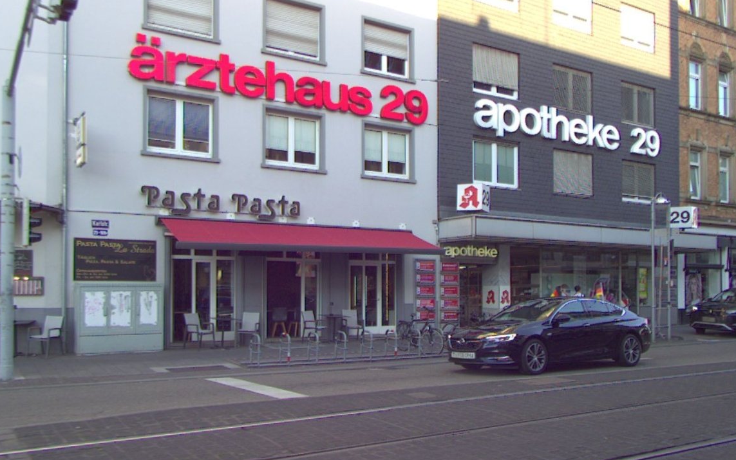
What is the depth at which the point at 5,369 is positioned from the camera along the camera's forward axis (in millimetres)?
10557

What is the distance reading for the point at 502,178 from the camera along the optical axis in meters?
22.9

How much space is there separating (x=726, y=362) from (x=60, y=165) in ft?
47.9

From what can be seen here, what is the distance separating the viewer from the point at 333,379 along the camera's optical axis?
1037cm

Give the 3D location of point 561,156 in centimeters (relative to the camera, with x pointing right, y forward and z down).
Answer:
(712, 2449, -258)

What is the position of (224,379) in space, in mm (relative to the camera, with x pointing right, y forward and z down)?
(-2434, 10463, 2445)

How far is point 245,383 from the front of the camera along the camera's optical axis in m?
9.94

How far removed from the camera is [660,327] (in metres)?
23.5

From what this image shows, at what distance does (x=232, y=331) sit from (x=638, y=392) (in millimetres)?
10865

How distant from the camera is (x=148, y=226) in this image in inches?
614

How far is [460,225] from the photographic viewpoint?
783 inches

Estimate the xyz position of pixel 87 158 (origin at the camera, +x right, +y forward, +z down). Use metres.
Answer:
(-6.73, 14.87, -1.66)

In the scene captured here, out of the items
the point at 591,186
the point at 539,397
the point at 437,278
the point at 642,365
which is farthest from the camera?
the point at 591,186

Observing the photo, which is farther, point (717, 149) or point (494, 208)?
point (717, 149)

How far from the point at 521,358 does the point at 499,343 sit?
1.70ft

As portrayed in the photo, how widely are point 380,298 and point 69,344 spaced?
10.8 m

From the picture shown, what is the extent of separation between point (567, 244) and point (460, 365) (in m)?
13.6

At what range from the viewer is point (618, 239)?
77.1 ft

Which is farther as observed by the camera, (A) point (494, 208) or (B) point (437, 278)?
(A) point (494, 208)

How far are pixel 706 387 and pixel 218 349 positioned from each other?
1008cm

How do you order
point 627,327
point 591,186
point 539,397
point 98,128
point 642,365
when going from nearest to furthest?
1. point 539,397
2. point 642,365
3. point 627,327
4. point 98,128
5. point 591,186

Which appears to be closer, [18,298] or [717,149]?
[18,298]

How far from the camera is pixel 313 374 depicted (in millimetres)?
11352
